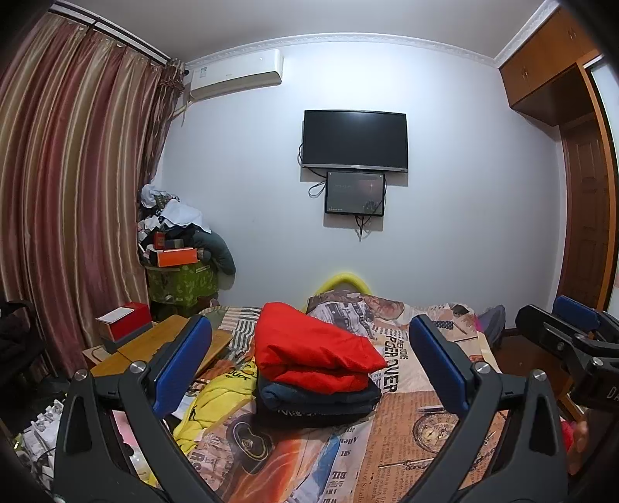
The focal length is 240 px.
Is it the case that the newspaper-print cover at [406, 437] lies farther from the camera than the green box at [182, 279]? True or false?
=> false
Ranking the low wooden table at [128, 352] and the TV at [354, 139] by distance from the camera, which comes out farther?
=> The TV sits farther back.
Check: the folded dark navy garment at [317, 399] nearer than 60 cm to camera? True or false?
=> true
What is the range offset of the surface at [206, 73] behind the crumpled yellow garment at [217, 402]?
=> Close to 99 cm.
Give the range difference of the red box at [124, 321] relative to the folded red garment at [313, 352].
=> By about 37 cm.
